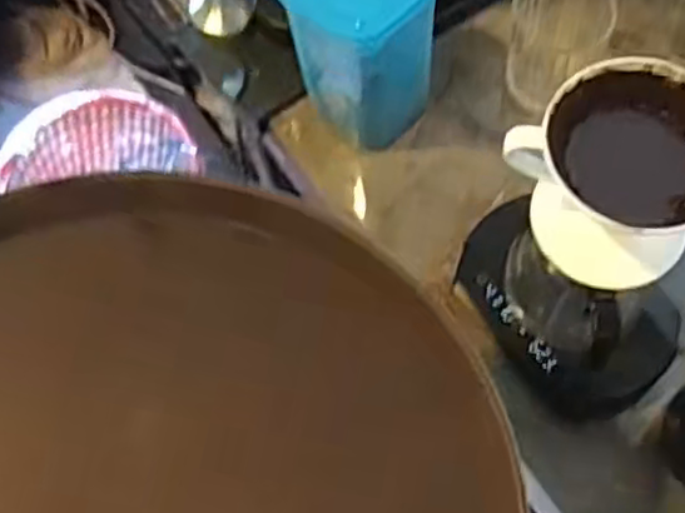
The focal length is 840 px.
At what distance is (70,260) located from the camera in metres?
0.412

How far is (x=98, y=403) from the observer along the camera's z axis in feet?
1.304

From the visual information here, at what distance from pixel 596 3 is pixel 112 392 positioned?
51.6 cm

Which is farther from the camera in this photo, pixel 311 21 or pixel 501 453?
pixel 311 21

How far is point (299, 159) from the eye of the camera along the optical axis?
0.733 metres

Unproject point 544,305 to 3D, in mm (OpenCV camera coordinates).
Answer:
(151, 37, 613)

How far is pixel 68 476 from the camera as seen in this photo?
39.2 cm

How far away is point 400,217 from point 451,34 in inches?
7.26

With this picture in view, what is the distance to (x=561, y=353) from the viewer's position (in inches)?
23.86

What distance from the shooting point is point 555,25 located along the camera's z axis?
70.9 centimetres

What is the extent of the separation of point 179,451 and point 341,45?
34.2 cm

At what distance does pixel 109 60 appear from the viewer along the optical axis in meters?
1.977

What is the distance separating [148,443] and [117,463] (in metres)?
0.016

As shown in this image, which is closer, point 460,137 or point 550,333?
point 550,333

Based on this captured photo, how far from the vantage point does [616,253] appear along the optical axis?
0.527 meters

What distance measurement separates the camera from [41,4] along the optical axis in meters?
1.987

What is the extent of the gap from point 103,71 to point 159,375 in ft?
5.595

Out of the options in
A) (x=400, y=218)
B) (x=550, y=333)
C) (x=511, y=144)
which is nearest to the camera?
(x=511, y=144)

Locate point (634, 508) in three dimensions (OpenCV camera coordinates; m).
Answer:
(0.210, 0.182, 0.577)

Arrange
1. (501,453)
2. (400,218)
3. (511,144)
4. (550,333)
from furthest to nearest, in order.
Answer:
1. (400,218)
2. (550,333)
3. (511,144)
4. (501,453)

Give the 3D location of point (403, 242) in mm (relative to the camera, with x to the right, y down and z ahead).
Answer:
(51, -11, 686)

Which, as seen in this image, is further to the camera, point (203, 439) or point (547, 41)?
point (547, 41)

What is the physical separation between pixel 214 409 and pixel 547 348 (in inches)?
11.67
